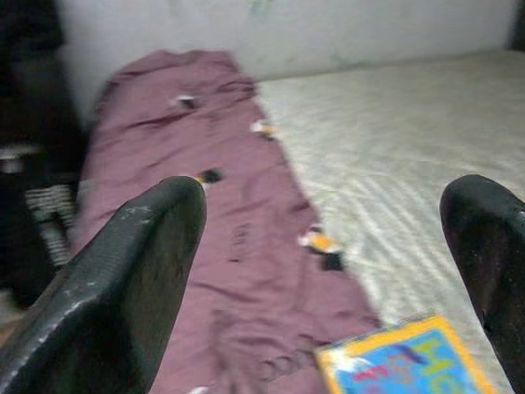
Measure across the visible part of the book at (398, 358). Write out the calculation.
Real size ≈ 18.8 cm
Edges: (316, 358), (471, 358)
Apparent size = 471 - 316 = 155 px
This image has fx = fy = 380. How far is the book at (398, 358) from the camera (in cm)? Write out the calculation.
Depth = focal length * real size / apparent size = 380 * 18.8 / 155 = 46.1 cm
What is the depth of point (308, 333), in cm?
45.6
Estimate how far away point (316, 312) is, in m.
0.503
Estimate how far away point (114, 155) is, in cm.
89.6
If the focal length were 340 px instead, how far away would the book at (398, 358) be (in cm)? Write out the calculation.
Depth = focal length * real size / apparent size = 340 * 18.8 / 155 = 41.2 cm
